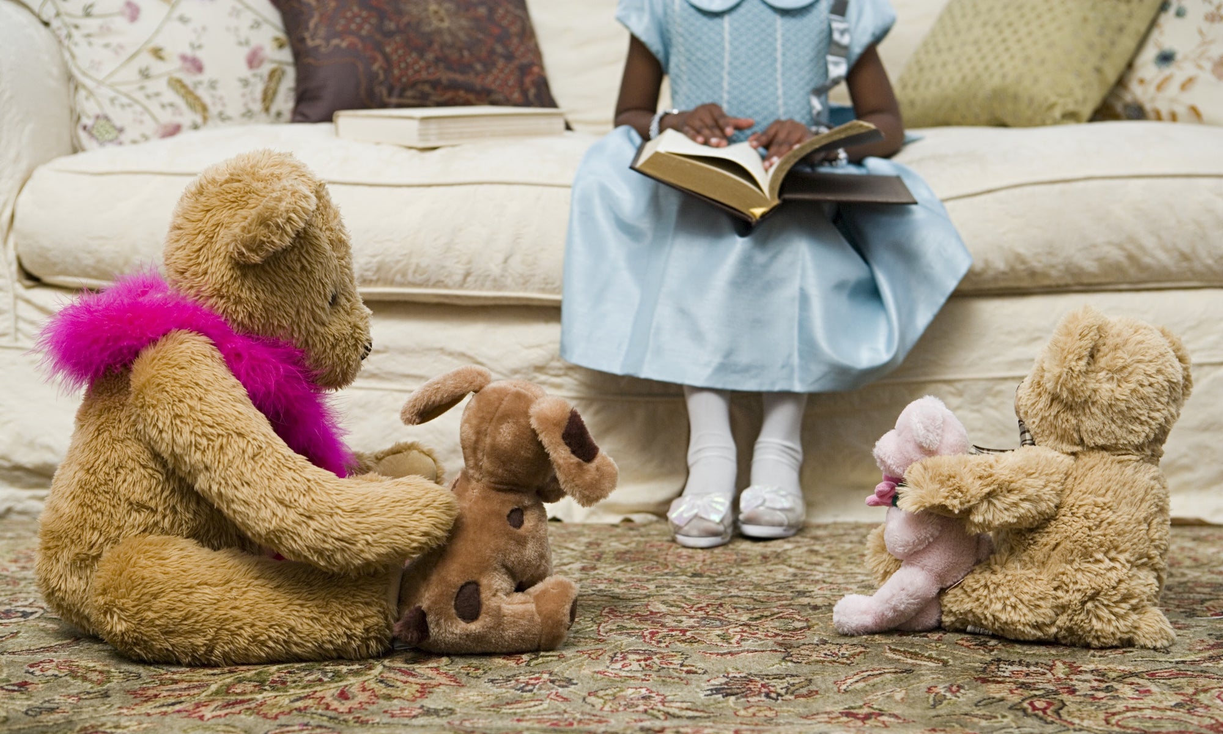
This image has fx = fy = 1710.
Q1. closer to camera: the white sock at (709, 443) or the point at (259, 475)? Tell me briefly.
A1. Pretty sure it's the point at (259, 475).

Q2. Say whether the small teddy bear at (1071, 493) sits closer to the lens than the point at (927, 247) does. (yes/no)
A2. yes

Q3. Depth comparison between the pink stuffed animal at (913, 532) and the open book at (758, 183): which is farther? Tell me briefly.
A3. It's the open book.

Q4. distance camera the point at (1204, 419)
Measure in meters. Tell me briefly.
A4. The camera is 2.23 m from the point at (1204, 419).

